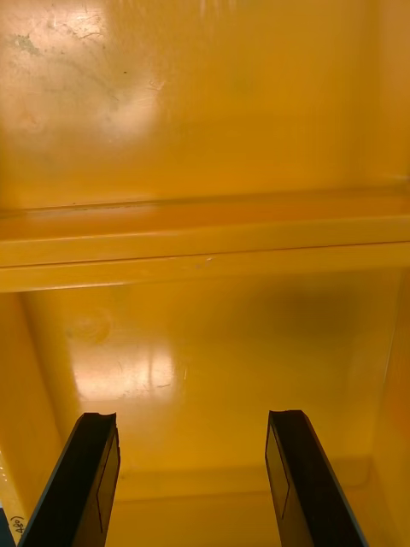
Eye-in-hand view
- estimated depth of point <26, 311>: 0.268m
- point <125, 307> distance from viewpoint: 0.267m
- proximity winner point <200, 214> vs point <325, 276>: Point <200, 214>
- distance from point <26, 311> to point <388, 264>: 0.260m
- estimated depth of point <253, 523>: 0.324m
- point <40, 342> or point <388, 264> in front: Point <388, 264>
